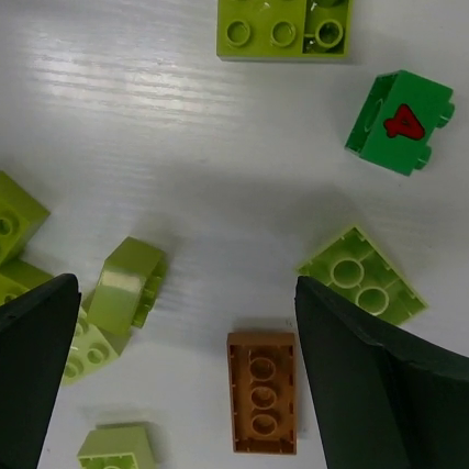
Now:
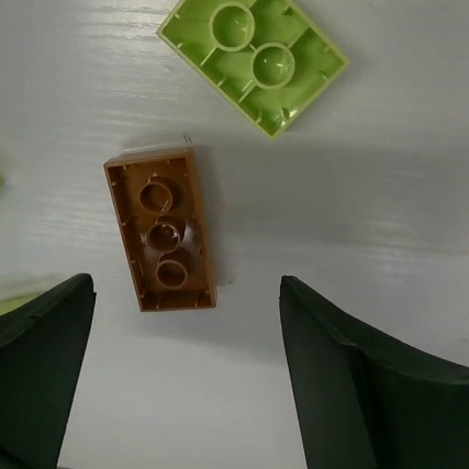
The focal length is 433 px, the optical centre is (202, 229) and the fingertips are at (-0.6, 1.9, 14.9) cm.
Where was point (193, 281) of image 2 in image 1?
[280, 431]
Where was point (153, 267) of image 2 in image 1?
[250, 418]
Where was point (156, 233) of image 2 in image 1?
[257, 393]
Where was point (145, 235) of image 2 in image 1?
[248, 394]
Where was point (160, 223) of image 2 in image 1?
[262, 387]
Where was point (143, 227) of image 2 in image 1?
[247, 388]
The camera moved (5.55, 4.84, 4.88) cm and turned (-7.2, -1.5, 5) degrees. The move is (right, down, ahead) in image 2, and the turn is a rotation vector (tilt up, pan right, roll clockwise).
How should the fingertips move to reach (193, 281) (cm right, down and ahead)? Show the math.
Same point in image 1: (280, 431)
Lens distortion: small
Corrected for the turn = (280, 431) rotated by (7.2, 1.5, -5) degrees = (302, 361)
Disparity in x = 302 − 193 = 109 px
Pixels from centre = 302 − 202 = 100 px
Depth = (focal length × move right − pixels from centre × move ahead) / disparity = (433 × 5.55 − 100 × 4.88) / 109 = (2403.15 − 488) / 109 = 1915.15 / 109 = 17.6 cm
Right of the camera = (x − centre x) × depth / focal length = (193 − 202) × 17.6 / 433 = -0.4 cm
Down from the camera = (y − centre y) × depth / focal length = (281 − 229) × 17.6 / 433 = 2.1 cm
From the fingertips = (right, down, depth) − fingertips = (-0.4, 2.1, 17.6) − (-0.6, 1.9, 14.9) = (0.2, 0.2, 2.7) cm
Would closing now pinch that exact spot? no
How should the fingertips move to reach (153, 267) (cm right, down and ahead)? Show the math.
Same point in image 1: (250, 418)
Lens distortion: small
Corrected for the turn = (250, 418) rotated by (7.2, 1.5, -5) degrees = (272, 352)
Disparity in x = 272 − 153 = 119 px
Pixels from centre = 272 − 202 = 70 px
Depth = (focal length × move right − pixels from centre × move ahead) / disparity = (433 × 5.55 − 70 × 4.88) / 119 = (2403.15 − 341.6) / 119 = 2061.55 / 119 = 17.3 cm
Right of the camera = (x − centre x) × depth / focal length = (153 − 202) × 17.3 / 433 = -2.0 cm
Down from the camera = (y − centre y) × depth / focal length = (267 − 229) × 17.3 / 433 = 1.5 cm
From the fingertips = (right, down, depth) − fingertips = (-2.0, 1.5, 17.3) − (-0.6, 1.9, 14.9) = (-1.4, -0.4, 2.4) cm
Would closing now pinch that exact spot? no
